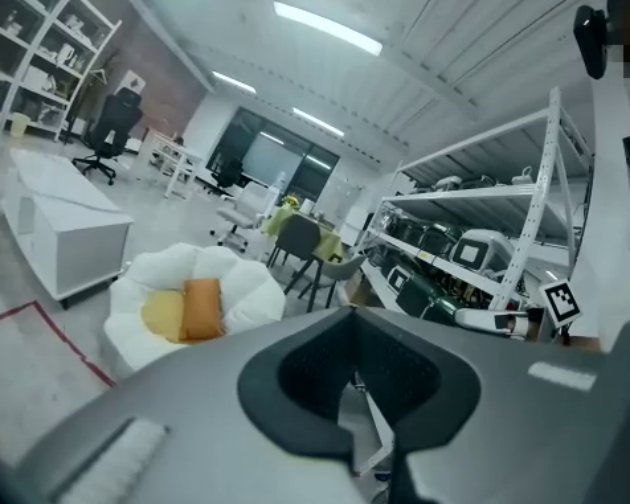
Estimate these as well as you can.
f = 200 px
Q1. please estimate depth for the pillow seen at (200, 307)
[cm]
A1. 89.4 centimetres.

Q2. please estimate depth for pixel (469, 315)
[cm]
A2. 22.8 centimetres.

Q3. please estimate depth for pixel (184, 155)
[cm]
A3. 261.7 centimetres.

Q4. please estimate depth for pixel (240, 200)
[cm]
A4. 263.7 centimetres.

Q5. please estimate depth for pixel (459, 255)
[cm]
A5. 92.0 centimetres.

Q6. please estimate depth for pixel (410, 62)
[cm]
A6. 133.4 centimetres.

